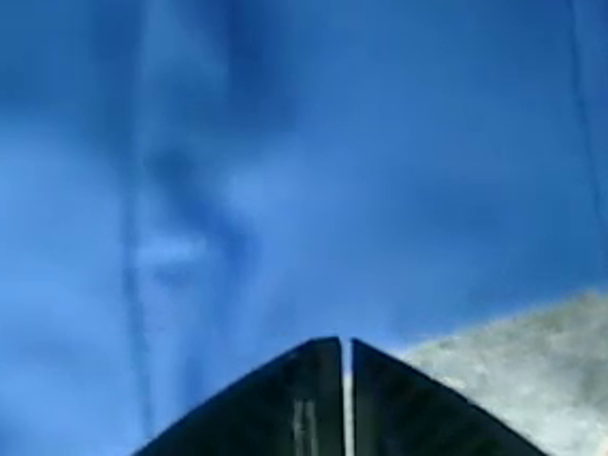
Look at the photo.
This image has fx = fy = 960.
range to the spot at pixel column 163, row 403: 176 mm
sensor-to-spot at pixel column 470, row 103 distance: 152 mm
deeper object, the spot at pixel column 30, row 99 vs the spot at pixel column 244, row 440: the spot at pixel column 30, row 99
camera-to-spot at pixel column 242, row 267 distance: 161 mm
